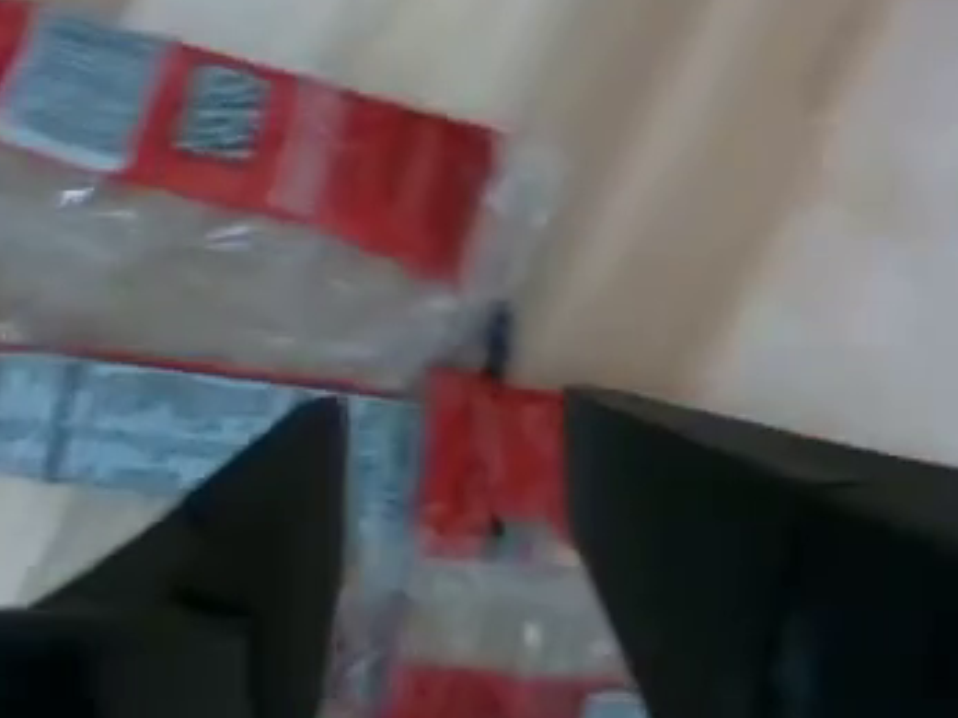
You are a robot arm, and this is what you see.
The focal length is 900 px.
Sideways move to line up with the bag near column 125, row 211, please. Give it in cm.
left: 7.0
Along the approach vector, what's the offset from the TCP to the bag near column 125, row 211, in cm?
11.7
